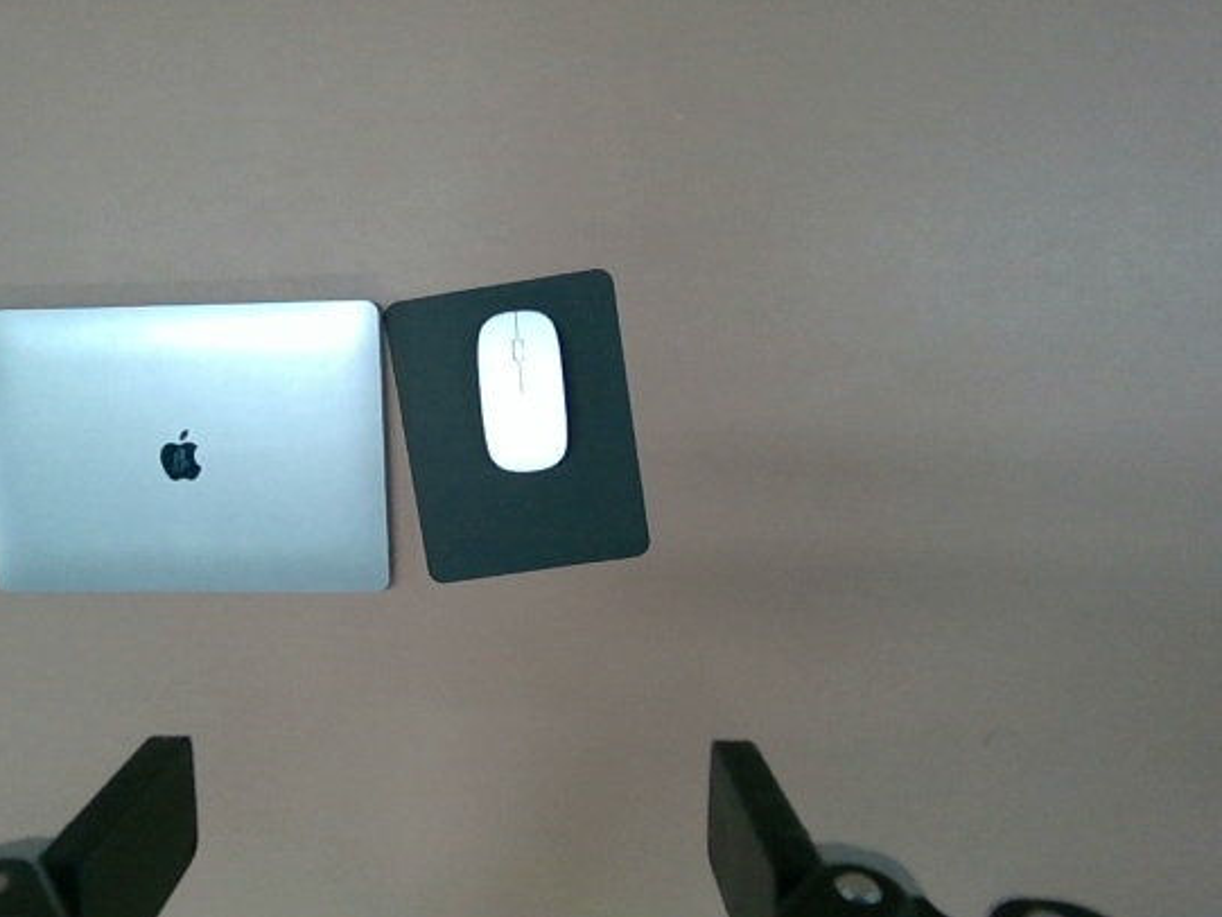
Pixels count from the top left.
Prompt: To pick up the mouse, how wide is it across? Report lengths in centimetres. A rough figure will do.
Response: 6

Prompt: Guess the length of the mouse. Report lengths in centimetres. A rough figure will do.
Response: 11

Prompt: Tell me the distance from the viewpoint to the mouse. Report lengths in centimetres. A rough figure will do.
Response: 61

